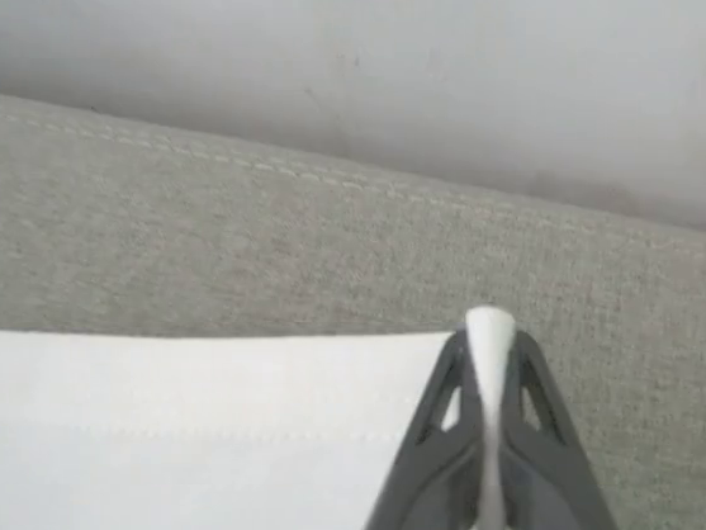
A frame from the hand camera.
(1) is the camera less than 500 mm away from pixel column 190, row 208
Options: No | Yes
Solution: Yes
(2) Please compare pixel column 174, row 95 and pixel column 590, row 283 and say which is nearer to the camera.
Options: pixel column 590, row 283 | pixel column 174, row 95
Solution: pixel column 590, row 283
(3) is pixel column 501, row 8 behind pixel column 231, row 95 depth-wise
Options: Yes | No
Solution: No
(4) What is the distance between the camera and pixel column 308, row 77?
Options: 1018 mm | 277 mm | 427 mm | 659 mm
Solution: 277 mm
(5) Say whether pixel column 19, row 65 is located less than 100 mm from the camera that shot this.
Options: No | Yes
Solution: No
